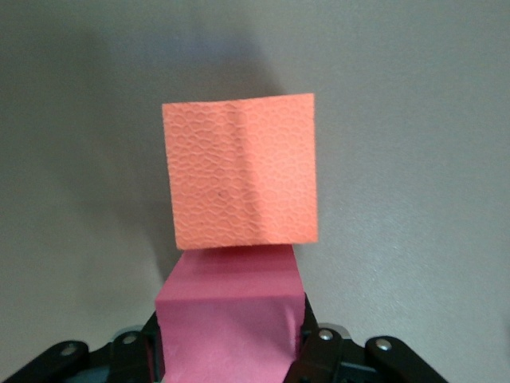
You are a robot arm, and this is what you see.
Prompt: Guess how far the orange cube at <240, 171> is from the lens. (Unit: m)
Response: Approximately 0.121 m.

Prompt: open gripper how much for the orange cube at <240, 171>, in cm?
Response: 5.8 cm or so.

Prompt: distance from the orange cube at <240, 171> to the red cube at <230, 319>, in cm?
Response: The distance is about 6.1 cm.

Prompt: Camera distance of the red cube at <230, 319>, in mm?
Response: Roughly 127 mm.

